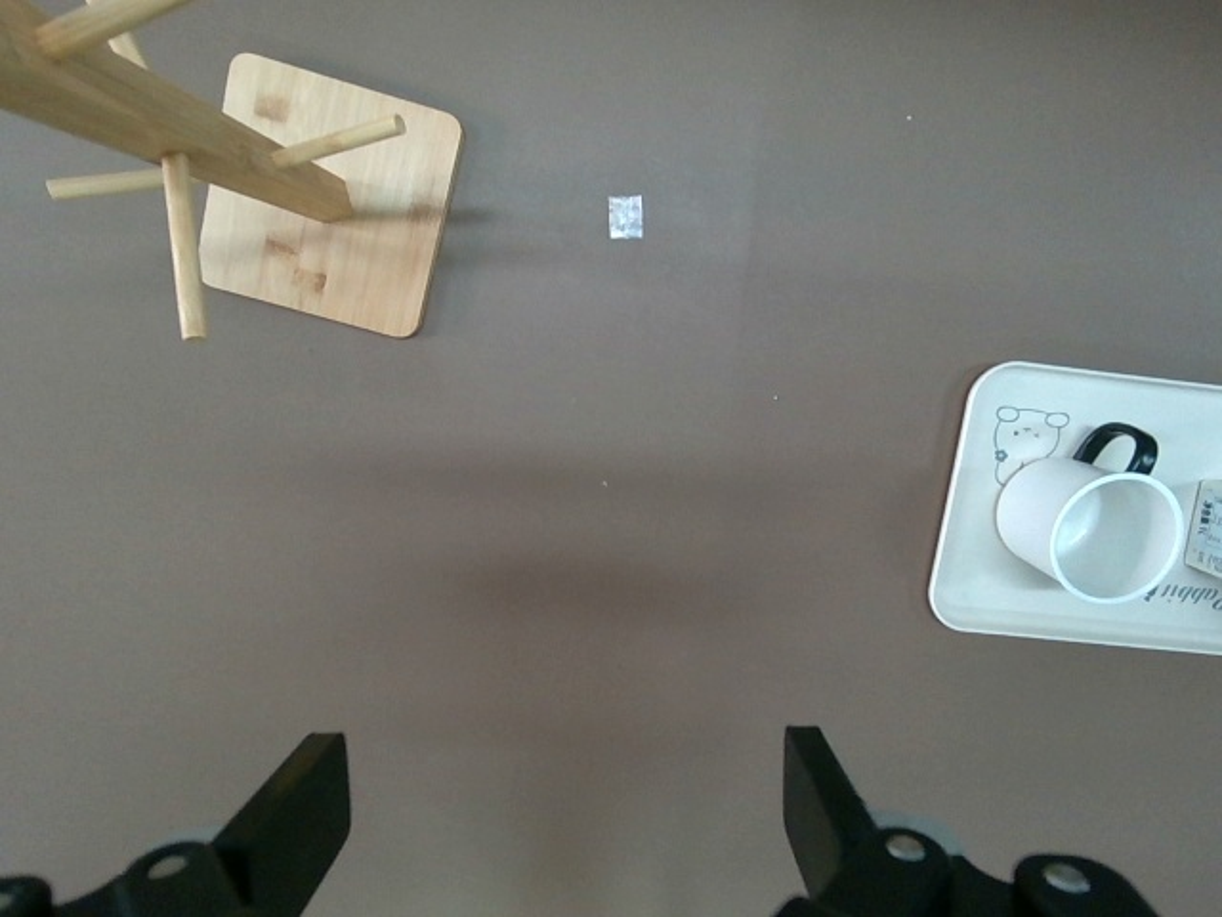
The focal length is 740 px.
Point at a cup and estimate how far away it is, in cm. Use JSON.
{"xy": [1100, 530], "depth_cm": 59.6}
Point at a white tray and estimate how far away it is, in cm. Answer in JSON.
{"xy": [982, 591], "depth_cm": 60.0}
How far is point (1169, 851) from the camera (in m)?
0.657
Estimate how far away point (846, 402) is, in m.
0.566
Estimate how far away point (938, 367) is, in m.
0.564
